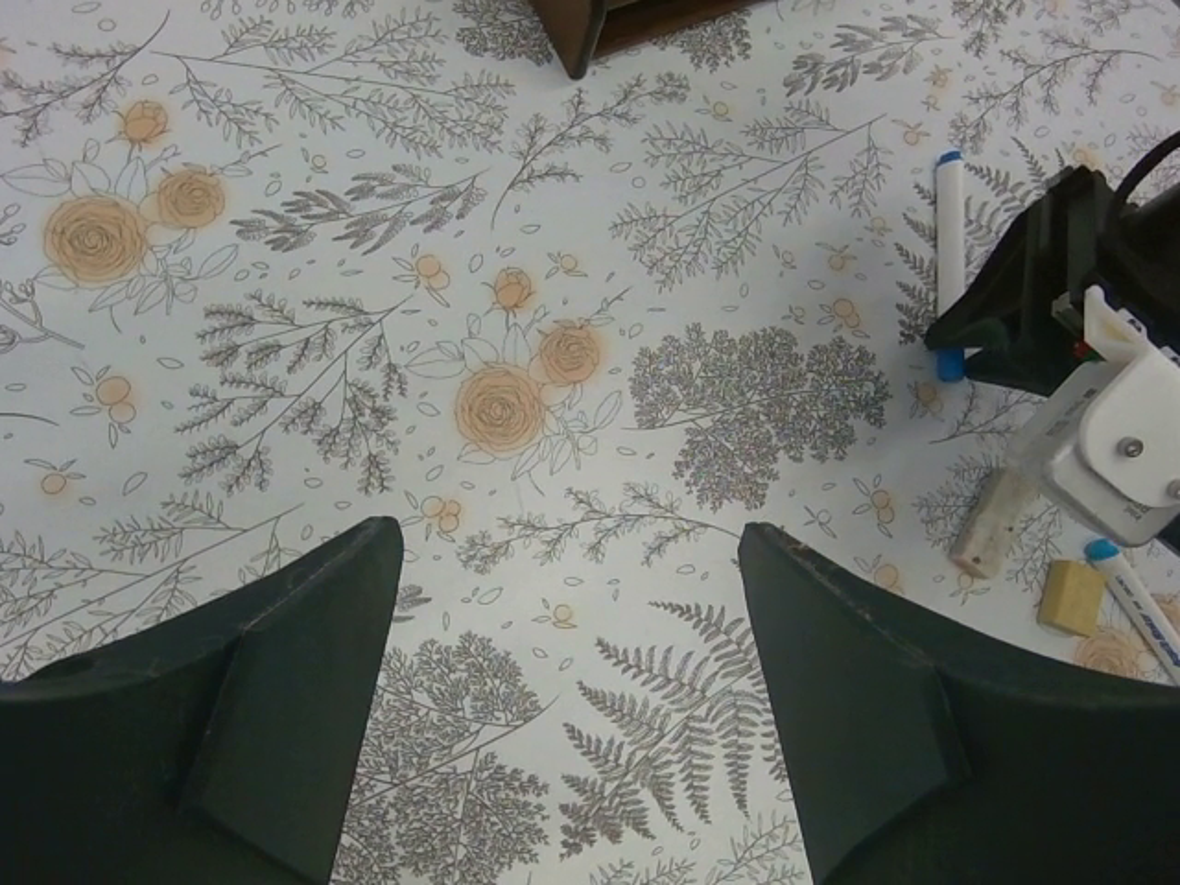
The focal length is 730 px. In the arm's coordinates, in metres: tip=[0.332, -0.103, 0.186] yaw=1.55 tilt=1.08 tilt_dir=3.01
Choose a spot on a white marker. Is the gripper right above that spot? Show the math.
White marker: pixel (1145, 613)
Spot straight below the gripper: (494, 563)
Offset right in the picture ≈ 0.322 m
Offset up in the picture ≈ -0.021 m
Picture right, in the arm's axes = (cos(yaw), sin(yaw)) = (cos(1.55), sin(1.55)) = (0.021, 1.000)
Picture up, in the arm's axes = (-sin(yaw), cos(yaw)) = (-1.000, 0.021)
Move = offset right * picture right + offset up * picture up = 0.322 * (0.021, 1.000) + (-0.021) * (-1.000, 0.021) = (0.028, 0.322) m
New position = tip + move = (0.332, -0.103) + (0.028, 0.322) = (0.360, 0.219) m
Length of the move = sqrt(0.028^2 + 0.322^2) = 0.323 m
Lined up (within 0.02 m)? 0.323 >= 0.02, so no
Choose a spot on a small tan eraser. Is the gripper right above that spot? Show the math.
Small tan eraser: pixel (1075, 589)
Spot straight below the gripper: (494, 563)
Offset right in the picture ≈ 0.279 m
Offset up in the picture ≈ -0.009 m
Picture right, in the arm's axes = (cos(yaw), sin(yaw)) = (cos(1.55), sin(1.55)) = (0.021, 1.000)
Picture up, in the arm's axes = (-sin(yaw), cos(yaw)) = (-1.000, 0.021)
Move = offset right * picture right + offset up * picture up = 0.279 * (0.021, 1.000) + (-0.009) * (-1.000, 0.021) = (0.015, 0.279) m
New position = tip + move = (0.332, -0.103) + (0.015, 0.279) = (0.347, 0.176) m
Length of the move = sqrt(0.015^2 + 0.279^2) = 0.279 m
Lined up (within 0.02 m)? 0.279 >= 0.02, so no
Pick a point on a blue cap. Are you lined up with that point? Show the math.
Blue cap: pixel (948, 360)
Spot straight below the gripper: (494, 563)
Offset right in the picture ≈ 0.221 m
Offset up in the picture ≈ 0.102 m
Picture right, in the arm's axes = (cos(yaw), sin(yaw)) = (cos(1.55), sin(1.55)) = (0.021, 1.000)
Picture up, in the arm's axes = (-sin(yaw), cos(yaw)) = (-1.000, 0.021)
Move = offset right * picture right + offset up * picture up = 0.221 * (0.021, 1.000) + 0.102 * (-1.000, 0.021) = (-0.097, 0.223) m
New position = tip + move = (0.332, -0.103) + (-0.097, 0.223) = (0.235, 0.120) m
Length of the move = sqrt((-0.097)^2 + 0.223^2) = 0.243 m
Lined up (within 0.02 m)? 0.243 >= 0.02, so no
